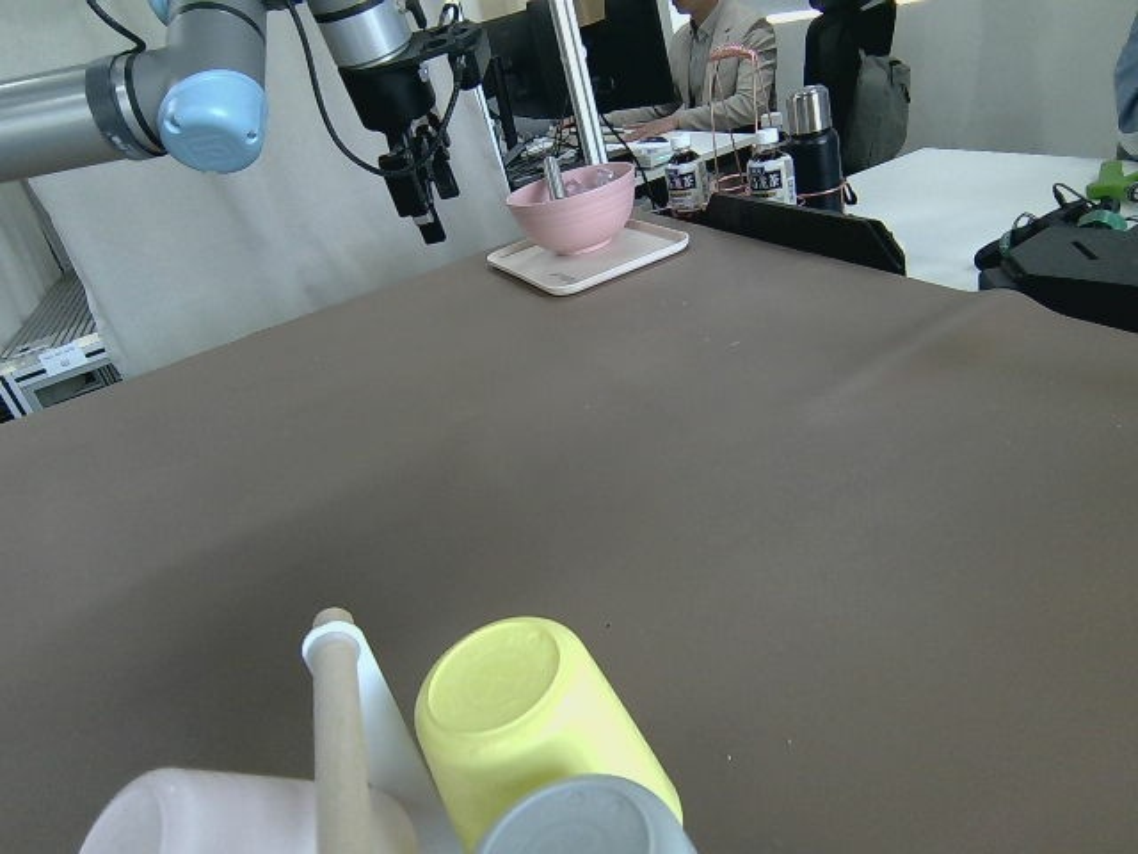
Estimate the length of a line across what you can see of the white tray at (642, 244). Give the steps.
True span ≈ 26.4 cm
Opposite edges: (512, 273), (687, 242)
Span in the image = √((687 − 512)² + (273 − 242)²) = 178 px
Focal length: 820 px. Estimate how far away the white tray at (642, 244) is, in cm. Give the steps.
Depth = focal length × true span ÷ span in the image = 820 × 26.4 ÷ 178 = 121.6 cm
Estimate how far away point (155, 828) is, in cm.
22.3
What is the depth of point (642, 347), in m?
0.872
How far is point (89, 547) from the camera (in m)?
0.779
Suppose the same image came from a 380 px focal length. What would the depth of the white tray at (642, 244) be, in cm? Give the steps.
Depth = focal length × true span ÷ span in the image = 380 × 26.4 ÷ 178 = 56.4 cm
